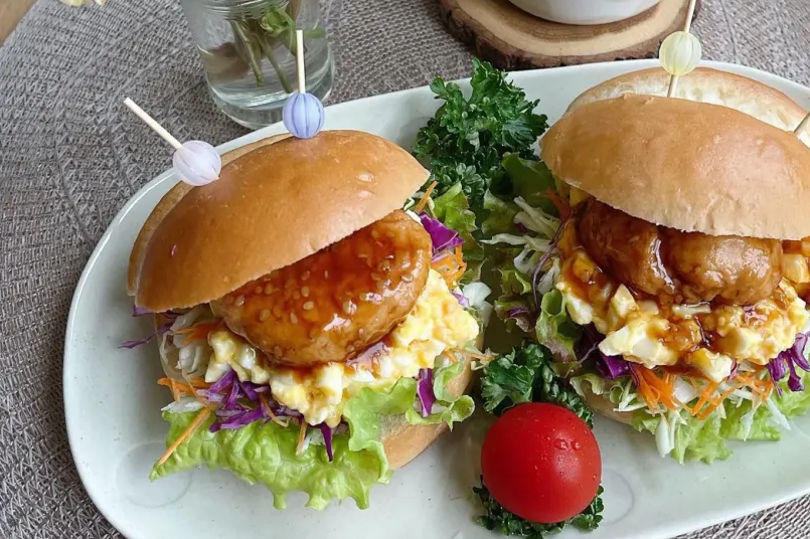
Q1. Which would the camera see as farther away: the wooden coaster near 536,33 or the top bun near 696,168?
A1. The wooden coaster.

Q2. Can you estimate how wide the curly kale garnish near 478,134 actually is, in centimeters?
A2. About 4cm.

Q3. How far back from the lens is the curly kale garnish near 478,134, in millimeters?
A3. About 442mm.

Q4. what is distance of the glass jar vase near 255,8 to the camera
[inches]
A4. About 17in.

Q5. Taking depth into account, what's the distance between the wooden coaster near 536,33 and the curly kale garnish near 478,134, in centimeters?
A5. About 6cm.

